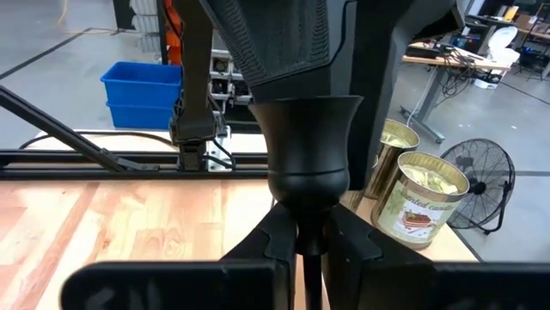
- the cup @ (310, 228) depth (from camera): 8.4 cm
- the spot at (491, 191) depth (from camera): 162.4 cm
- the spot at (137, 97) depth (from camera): 208.4 cm
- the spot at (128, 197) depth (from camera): 52.6 cm
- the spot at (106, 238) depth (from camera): 44.8 cm
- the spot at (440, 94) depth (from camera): 301.9 cm
